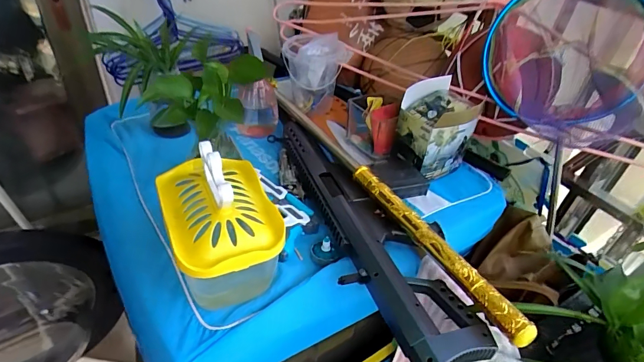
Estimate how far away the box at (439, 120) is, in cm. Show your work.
Opposite edges: (437, 76), (437, 178)
Real span ≈ 18.1 cm
Span in the image = 178 − 76 = 102 px
Focal length ≈ 390 px
Depth = focal length × real span ÷ span in the image = 390 × 18.1 ÷ 102 = 69.2 cm
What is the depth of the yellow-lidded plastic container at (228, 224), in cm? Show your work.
Opposite edges: (199, 142), (269, 287)
Real span ≈ 19.4 cm
Span in the image = √((269 − 199)² + (287 − 142)²) = 161 px
Depth = focal length × real span ÷ span in the image = 390 × 19.4 ÷ 161 = 47.0 cm
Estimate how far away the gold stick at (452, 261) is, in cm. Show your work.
Opposite edges: (358, 168), (531, 341)
Real span ≈ 30.9 cm
Span in the image = √((531 − 358)² + (341 − 168)²) = 245 px
Depth = focal length × real span ÷ span in the image = 390 × 30.9 ÷ 245 = 49.2 cm
